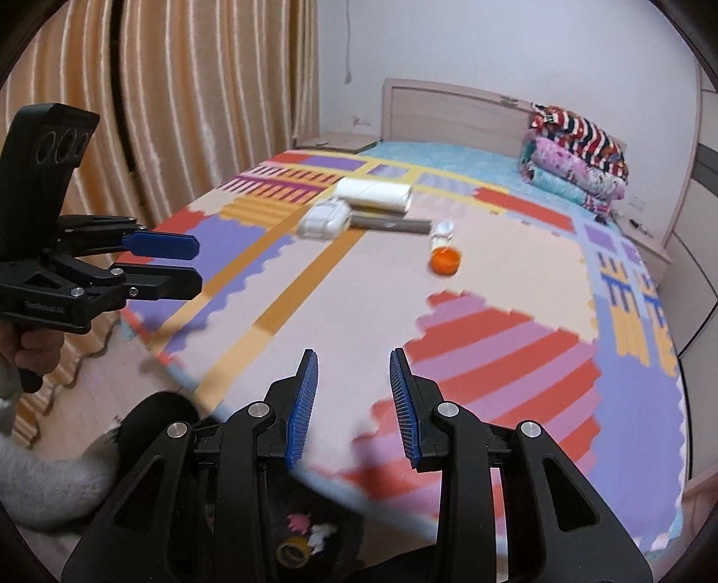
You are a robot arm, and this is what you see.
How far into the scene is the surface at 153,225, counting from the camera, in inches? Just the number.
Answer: 42.9
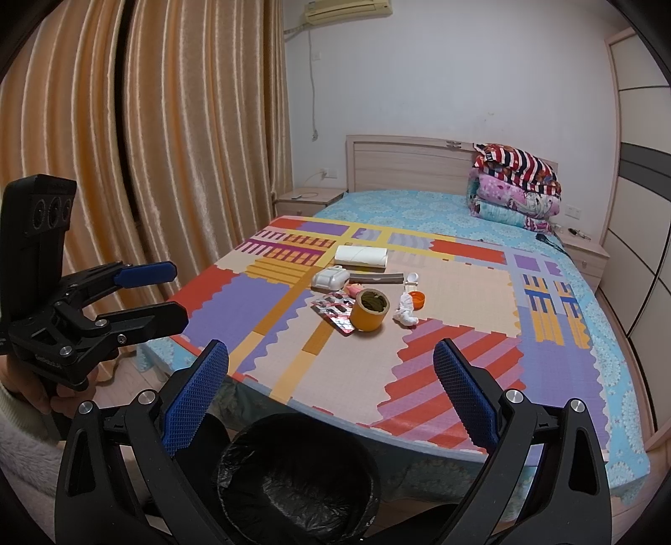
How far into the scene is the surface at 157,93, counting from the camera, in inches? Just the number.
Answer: 35.7
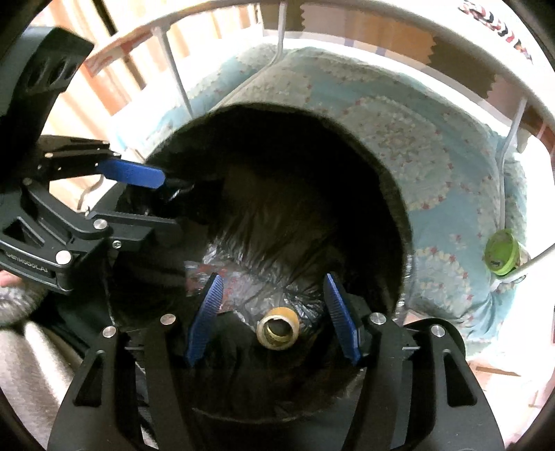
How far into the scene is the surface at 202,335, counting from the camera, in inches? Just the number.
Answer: 3.1
